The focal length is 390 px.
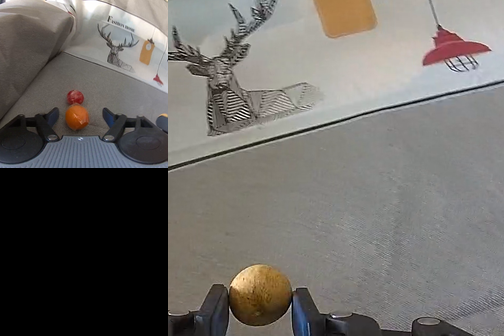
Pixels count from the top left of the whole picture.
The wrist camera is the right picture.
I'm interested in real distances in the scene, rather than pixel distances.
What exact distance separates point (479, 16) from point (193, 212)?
375mm

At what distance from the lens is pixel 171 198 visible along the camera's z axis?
1.104ft

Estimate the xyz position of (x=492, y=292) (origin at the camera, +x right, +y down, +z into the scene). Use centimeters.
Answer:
(9.7, 7.1, 21.8)

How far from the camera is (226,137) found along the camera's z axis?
1.273 ft

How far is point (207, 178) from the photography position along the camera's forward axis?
1.139ft

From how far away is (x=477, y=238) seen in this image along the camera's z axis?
24.8 cm

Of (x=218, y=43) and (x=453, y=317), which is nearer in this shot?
(x=453, y=317)

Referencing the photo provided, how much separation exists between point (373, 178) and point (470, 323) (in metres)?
0.136

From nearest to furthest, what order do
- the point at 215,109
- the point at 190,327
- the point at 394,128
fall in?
the point at 190,327, the point at 394,128, the point at 215,109

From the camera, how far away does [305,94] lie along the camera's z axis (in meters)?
0.406

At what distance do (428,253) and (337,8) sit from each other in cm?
29.0

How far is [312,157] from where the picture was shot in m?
0.339

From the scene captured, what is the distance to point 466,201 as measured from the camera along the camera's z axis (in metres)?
0.271

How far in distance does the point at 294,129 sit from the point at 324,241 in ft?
0.442

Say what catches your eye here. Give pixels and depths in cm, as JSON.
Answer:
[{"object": "small golden-brown round fruit", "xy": [260, 296], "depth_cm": 12.5}]

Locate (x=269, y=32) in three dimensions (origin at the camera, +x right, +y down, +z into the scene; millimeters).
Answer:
(-69, -153, 425)

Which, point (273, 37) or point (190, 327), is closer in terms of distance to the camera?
point (190, 327)

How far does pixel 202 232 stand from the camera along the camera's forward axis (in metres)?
0.299
